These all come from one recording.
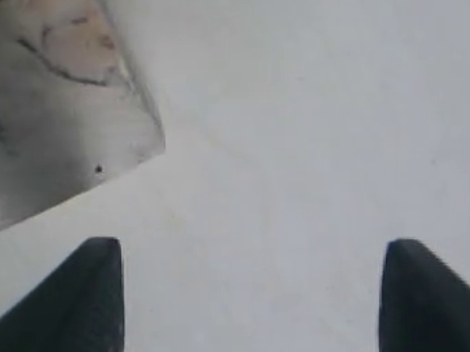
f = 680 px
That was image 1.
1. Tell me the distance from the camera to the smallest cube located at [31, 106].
Depth: 12.3 cm.
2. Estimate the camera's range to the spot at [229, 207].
The camera is 16.9 cm from the spot at [229, 207].
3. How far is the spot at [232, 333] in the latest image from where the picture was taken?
Looks like 17.6 cm.
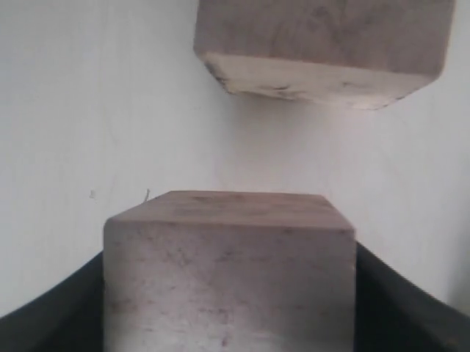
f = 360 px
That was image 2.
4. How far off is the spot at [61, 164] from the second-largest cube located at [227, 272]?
Just about 16.3 cm.
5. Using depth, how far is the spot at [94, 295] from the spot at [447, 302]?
Somewhere around 16.9 cm.
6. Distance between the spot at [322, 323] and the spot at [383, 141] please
About 12.4 cm apart.
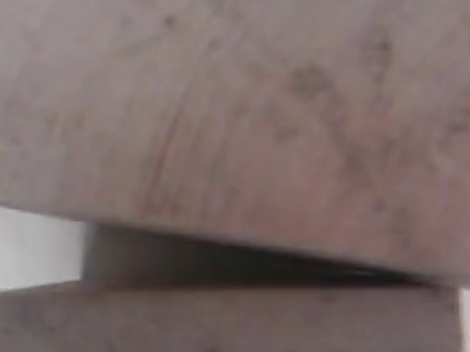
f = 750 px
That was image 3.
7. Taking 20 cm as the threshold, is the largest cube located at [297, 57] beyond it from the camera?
no
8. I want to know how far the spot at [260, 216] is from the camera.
About 7.1 cm.
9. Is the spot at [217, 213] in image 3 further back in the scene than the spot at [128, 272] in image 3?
no
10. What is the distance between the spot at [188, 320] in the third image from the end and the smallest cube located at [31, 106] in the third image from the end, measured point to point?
I get 7.4 cm.
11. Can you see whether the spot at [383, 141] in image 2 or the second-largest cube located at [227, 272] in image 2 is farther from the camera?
That would be the spot at [383, 141] in image 2.
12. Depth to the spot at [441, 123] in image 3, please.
7.1 cm.
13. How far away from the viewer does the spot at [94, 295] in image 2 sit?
Its depth is about 8.3 cm.
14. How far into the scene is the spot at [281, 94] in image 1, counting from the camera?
Roughly 16.5 cm.
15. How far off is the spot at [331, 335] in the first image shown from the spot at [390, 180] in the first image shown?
roughly 4.2 cm
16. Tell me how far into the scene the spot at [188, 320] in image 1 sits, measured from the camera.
Somewhere near 17.4 cm.
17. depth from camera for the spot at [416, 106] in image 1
16.9 cm, roughly.
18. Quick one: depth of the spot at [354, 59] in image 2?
It's 10.9 cm away.
